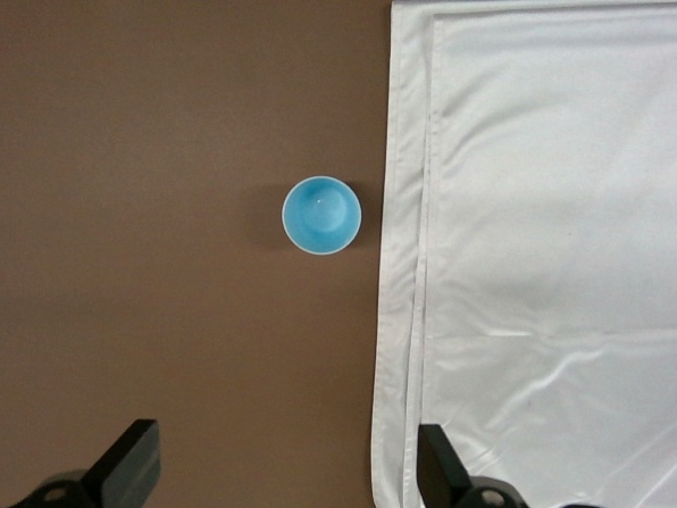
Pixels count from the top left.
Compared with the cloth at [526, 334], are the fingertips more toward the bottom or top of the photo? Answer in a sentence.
The fingertips are nearer the bottom of the photo than the cloth at [526, 334].
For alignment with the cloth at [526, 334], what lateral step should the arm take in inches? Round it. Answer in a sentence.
In the left-right direction, the cloth is displaced from the claw by 10 in to the right.
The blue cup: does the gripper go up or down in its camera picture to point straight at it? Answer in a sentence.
The gripper, to aim squarely at the blue cup, must move in the image up.
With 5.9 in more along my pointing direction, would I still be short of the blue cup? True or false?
True.
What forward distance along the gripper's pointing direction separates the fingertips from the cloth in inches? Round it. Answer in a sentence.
The axial distance from the jaws to the cloth is 14 in.
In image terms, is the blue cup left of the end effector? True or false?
False.
